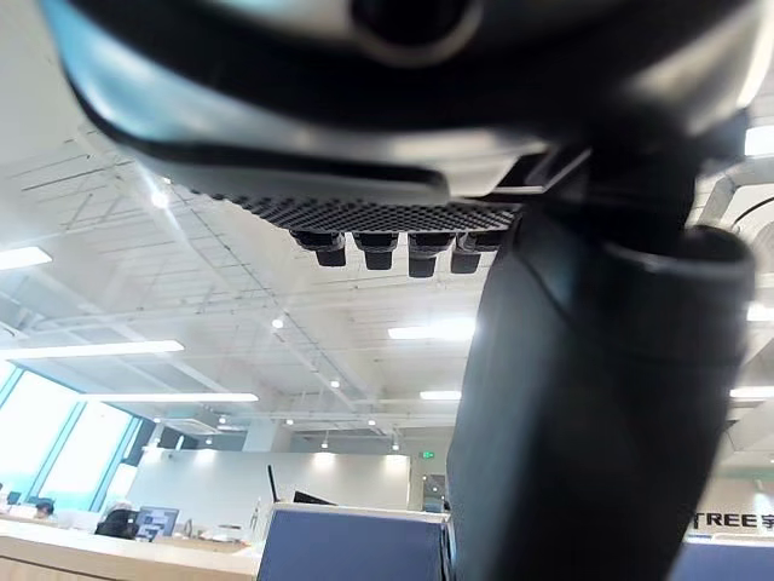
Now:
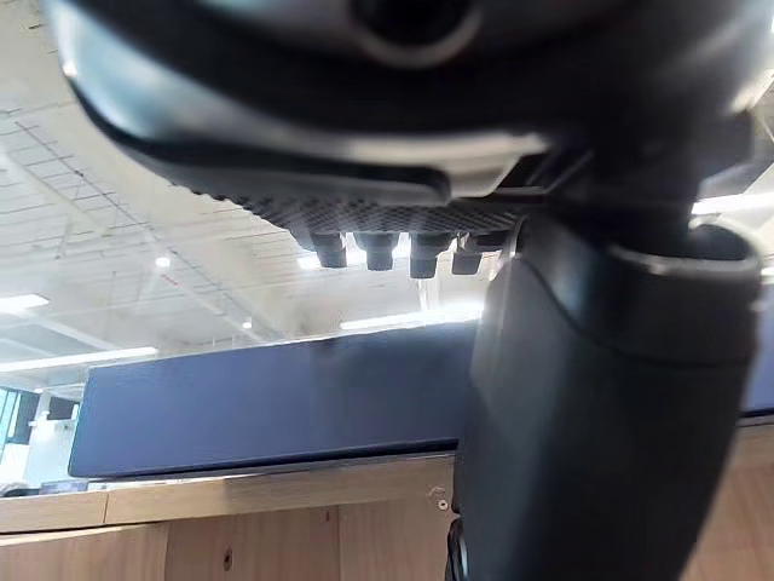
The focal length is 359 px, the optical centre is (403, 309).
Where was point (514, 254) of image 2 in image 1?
on the gripper
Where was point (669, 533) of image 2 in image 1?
on the gripper
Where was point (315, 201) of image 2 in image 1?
on the gripper
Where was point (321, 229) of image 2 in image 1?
on the gripper
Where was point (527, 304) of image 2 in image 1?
on the gripper
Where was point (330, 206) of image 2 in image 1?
on the gripper
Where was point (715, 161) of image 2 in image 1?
on the gripper
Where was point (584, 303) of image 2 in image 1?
on the gripper
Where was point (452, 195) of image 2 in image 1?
on the gripper
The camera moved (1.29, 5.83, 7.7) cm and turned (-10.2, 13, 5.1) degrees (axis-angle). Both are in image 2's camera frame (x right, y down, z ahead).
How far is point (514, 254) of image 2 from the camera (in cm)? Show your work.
In image 1: it moves with the camera, so can't triangulate
Estimated depth ≈ 5.8 cm
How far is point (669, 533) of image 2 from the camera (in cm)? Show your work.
In image 1: it moves with the camera, so can't triangulate
Estimated depth ≈ 4.6 cm
